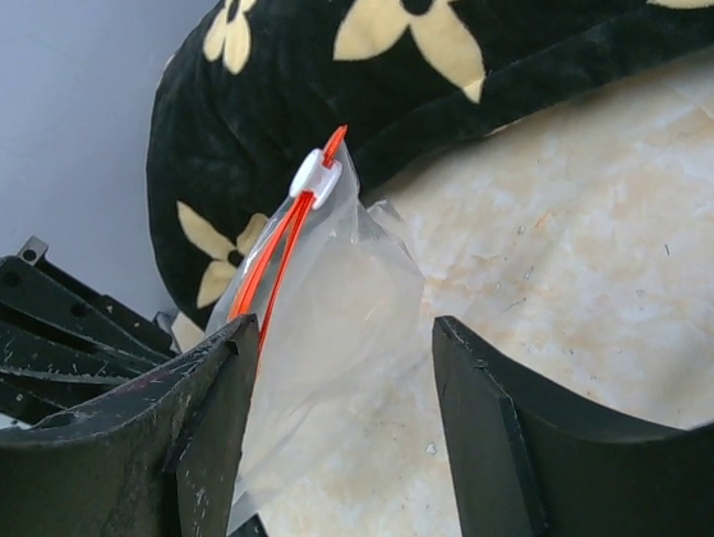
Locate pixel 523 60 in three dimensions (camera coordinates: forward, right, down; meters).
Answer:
(0.351, 0.118, -0.148)

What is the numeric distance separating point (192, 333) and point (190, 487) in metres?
0.66

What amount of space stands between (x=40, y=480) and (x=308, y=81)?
41.8 cm

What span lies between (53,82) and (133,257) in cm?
26.6

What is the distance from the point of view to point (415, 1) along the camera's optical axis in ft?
1.16

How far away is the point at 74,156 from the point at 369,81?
1.619 feet

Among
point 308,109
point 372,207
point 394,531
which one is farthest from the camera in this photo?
point 372,207

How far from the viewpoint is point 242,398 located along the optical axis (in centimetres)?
12.8

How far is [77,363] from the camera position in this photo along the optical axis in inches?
9.08

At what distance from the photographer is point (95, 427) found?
0.07 metres

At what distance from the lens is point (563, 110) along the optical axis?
0.40 m

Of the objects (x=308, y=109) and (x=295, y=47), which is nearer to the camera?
(x=295, y=47)

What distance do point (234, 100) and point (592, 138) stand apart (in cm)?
31.3

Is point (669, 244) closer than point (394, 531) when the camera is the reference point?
Yes

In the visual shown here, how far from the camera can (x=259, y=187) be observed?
0.49 meters

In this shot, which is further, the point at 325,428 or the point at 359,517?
the point at 325,428

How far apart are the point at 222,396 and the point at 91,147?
2.326 feet

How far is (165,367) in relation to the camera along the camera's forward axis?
0.335 feet

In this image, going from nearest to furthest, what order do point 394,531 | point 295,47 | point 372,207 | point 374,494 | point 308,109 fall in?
point 394,531 < point 374,494 < point 295,47 < point 308,109 < point 372,207

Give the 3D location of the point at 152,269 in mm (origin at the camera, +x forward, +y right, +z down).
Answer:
(797, -326, 1)

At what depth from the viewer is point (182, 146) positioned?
52.2cm

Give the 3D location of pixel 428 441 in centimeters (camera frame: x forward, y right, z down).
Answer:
(36.9, 5.3, 12.7)

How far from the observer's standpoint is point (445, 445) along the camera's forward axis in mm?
359
